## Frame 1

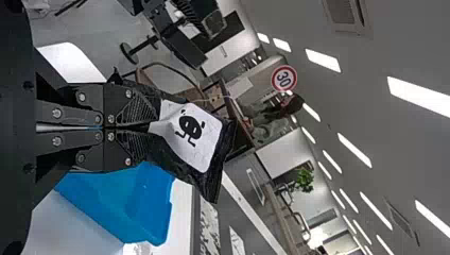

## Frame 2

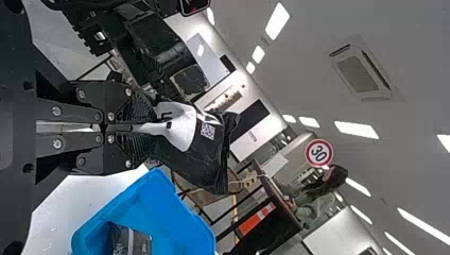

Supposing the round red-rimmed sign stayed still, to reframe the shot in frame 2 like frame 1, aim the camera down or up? down
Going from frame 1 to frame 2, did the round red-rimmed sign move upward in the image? no
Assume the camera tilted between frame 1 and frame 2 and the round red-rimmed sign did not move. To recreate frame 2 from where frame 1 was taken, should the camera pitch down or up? up
